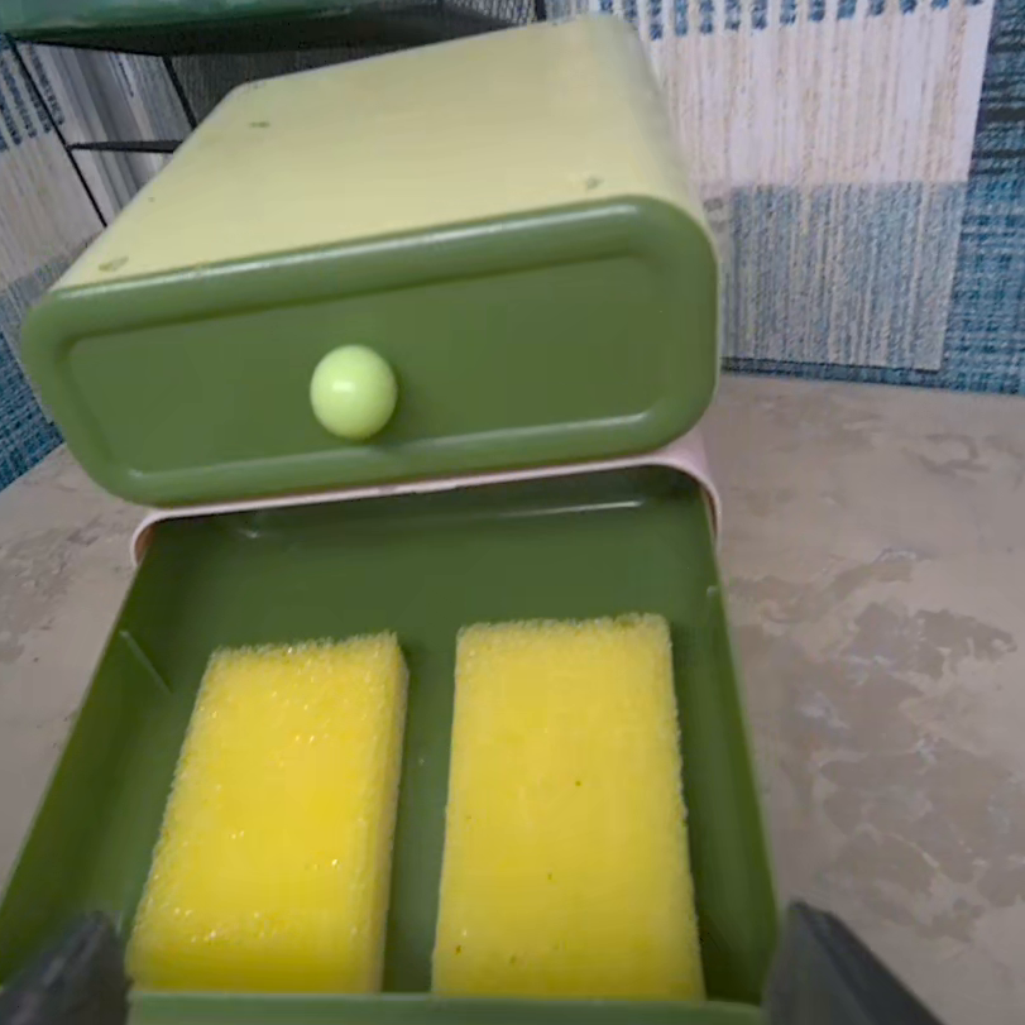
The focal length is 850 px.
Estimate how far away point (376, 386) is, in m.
0.24
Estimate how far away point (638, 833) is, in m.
0.23
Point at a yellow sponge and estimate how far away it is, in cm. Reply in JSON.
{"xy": [268, 882], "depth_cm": 24.4}
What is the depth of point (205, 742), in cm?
27.9
